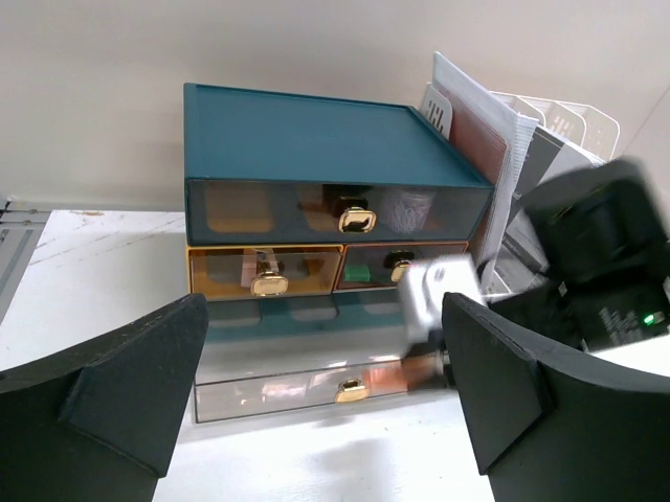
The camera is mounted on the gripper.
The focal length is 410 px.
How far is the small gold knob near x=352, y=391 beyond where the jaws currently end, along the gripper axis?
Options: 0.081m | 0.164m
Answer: 0.081m
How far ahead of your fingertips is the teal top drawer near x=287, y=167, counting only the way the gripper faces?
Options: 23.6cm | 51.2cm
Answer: 23.6cm
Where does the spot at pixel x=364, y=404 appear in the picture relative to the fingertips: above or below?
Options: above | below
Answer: below
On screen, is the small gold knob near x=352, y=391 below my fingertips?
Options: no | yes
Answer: yes
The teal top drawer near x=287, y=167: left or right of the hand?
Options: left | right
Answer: left
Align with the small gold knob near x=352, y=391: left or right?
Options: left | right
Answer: right
